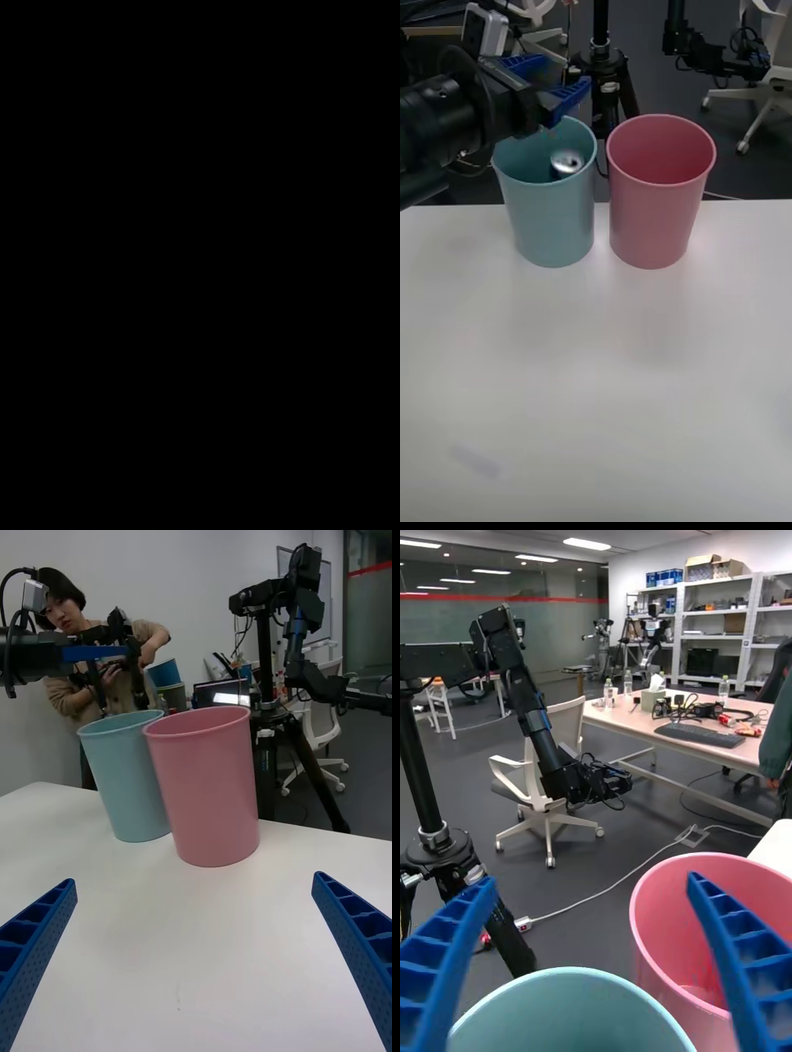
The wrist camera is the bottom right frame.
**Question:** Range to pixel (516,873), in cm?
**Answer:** Maybe 188.7cm.

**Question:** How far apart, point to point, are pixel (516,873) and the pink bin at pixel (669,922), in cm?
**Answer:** approx 166.7cm

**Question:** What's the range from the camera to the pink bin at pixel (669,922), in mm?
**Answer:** The camera is 347mm from the pink bin at pixel (669,922).

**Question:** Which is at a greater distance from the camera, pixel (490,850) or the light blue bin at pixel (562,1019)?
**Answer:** Pixel (490,850) is deeper.

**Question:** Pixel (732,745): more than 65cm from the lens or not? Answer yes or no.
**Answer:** Yes.

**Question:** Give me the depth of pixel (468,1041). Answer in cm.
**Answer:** Estimated at 19.9cm.

